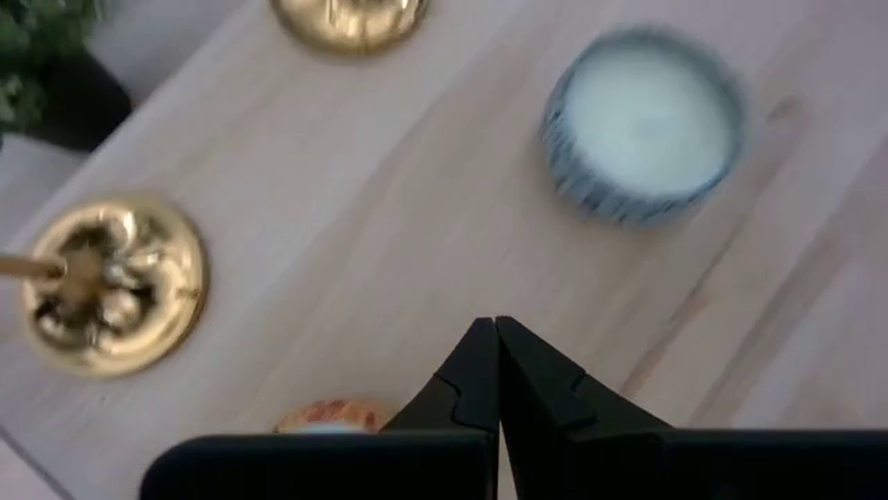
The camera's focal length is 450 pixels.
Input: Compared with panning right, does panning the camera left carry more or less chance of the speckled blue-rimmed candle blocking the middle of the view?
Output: less
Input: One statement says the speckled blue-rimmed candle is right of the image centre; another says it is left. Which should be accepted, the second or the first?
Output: the first
